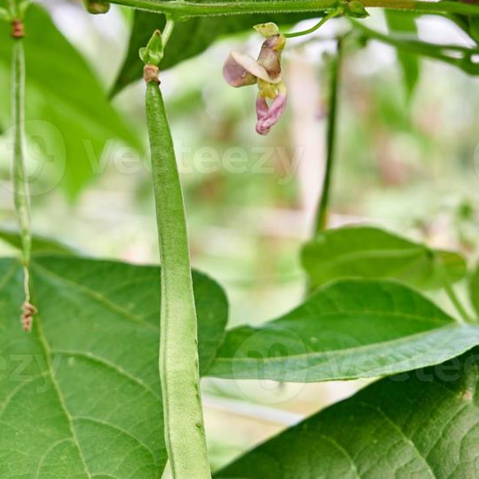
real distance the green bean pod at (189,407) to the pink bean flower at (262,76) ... 7.5 centimeters.
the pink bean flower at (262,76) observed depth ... 28.1 centimeters.
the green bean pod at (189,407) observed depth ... 27.2 centimeters.
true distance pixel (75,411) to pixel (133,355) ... 2.3 centimeters.
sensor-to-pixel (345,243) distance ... 42.0 centimeters.
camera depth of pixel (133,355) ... 32.0 centimeters.
